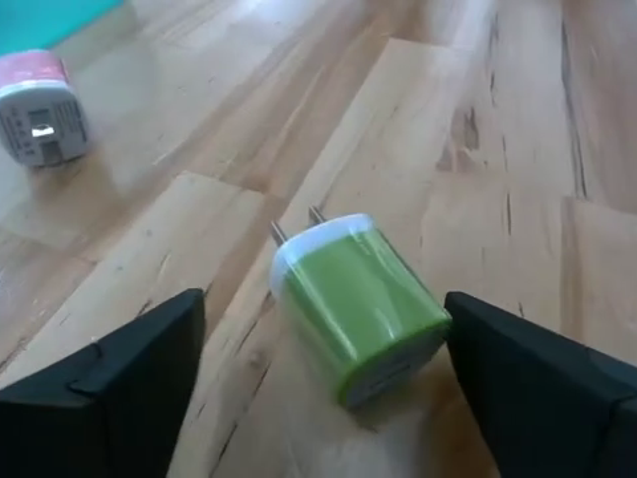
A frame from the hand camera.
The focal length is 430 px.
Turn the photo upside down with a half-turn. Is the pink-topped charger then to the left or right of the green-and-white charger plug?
right
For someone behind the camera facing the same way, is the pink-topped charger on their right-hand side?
no
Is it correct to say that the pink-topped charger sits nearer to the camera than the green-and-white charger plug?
no
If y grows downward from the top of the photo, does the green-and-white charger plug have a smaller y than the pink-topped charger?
no
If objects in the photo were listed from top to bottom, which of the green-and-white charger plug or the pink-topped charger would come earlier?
the pink-topped charger
